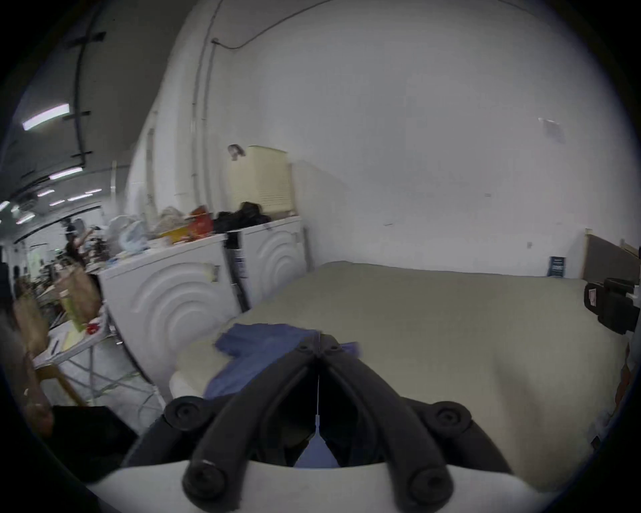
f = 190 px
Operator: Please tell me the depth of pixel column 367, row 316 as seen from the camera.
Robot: It's roughly 26.0 inches from the lens.
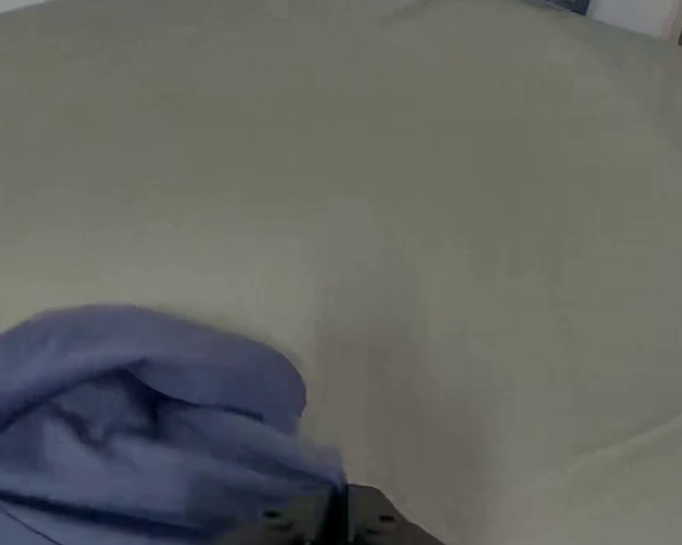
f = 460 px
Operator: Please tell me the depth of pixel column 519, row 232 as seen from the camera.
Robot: It's roughly 10.5 inches from the lens.
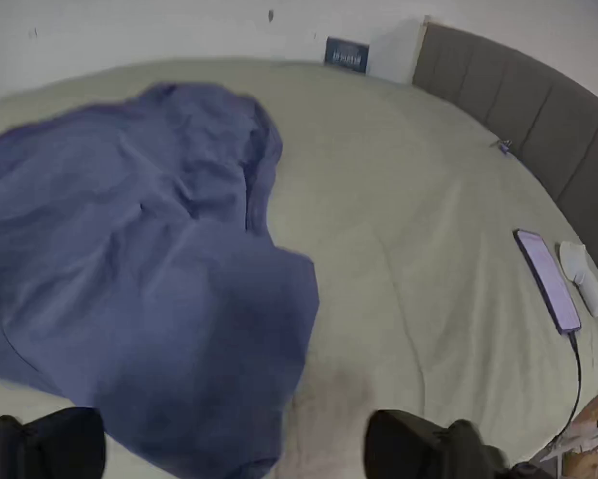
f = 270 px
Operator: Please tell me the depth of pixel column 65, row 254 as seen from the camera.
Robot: It's roughly 6.4 inches from the lens.
